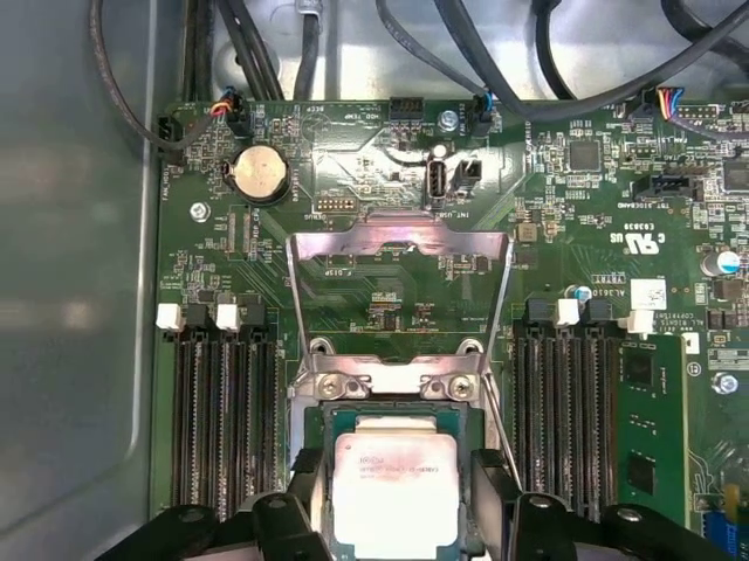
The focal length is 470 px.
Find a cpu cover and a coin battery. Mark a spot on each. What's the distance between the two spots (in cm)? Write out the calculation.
Cpu cover: at (398, 240), depth ≈ 17.1 cm
Coin battery: at (260, 173), depth ≈ 17.2 cm
Gap across the image ≈ 5.7 cm
Depth gap = 17.2 - 17.1 = 0.1 cm
Distance = √(gap across the image² + depth gap²) = √(5.7² + 0.1²) = 5.7 cm
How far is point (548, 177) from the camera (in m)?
0.175
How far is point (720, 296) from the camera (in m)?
0.168
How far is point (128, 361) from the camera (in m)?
0.161
